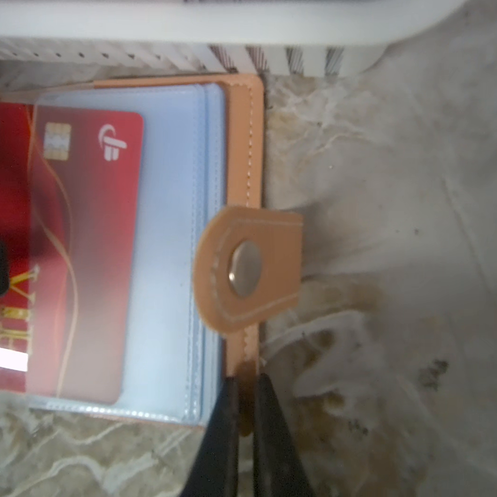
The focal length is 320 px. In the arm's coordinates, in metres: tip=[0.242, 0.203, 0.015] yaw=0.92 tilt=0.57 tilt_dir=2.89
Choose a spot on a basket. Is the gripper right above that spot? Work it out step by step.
Basket: pixel (95, 17)
Where the gripper would land: (250, 389)
Offset right in the image ≈ -0.023 m
Offset up in the image ≈ 0.086 m
Image right, in the arm's axes = (cos(yaw), sin(yaw)) = (cos(0.92), sin(0.92)) = (0.606, 0.796)
Image up, in the arm's axes = (-sin(yaw), cos(yaw)) = (-0.796, 0.606)
Move = offset right × image right + offset up × image up = -0.023 × (0.606, 0.796) + 0.086 × (-0.796, 0.606) = (-0.082, 0.034) m
Target = tip + move = (0.242, 0.203) + (-0.082, 0.034) = (0.160, 0.237) m
Length of the move = √((-0.082)² + 0.034²) = 0.089 m
Lined up (within 0.02 m)? 0.089 ≥ 0.02, so no
